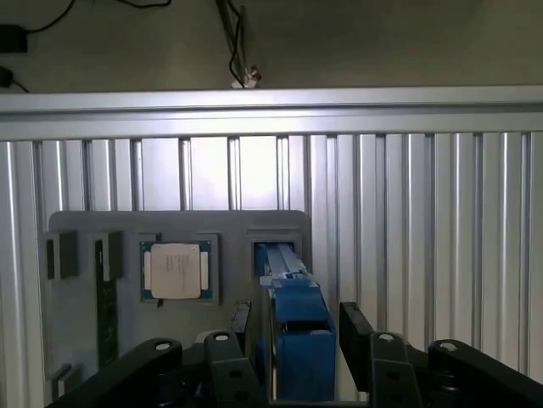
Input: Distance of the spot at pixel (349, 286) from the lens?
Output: around 10.7 inches
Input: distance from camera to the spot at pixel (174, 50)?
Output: around 42.1 inches
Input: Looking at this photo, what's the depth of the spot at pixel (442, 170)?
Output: around 10.7 inches
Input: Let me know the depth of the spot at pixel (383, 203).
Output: around 10.7 inches
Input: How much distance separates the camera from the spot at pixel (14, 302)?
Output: around 10.6 inches
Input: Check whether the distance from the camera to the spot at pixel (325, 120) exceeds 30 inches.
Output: no
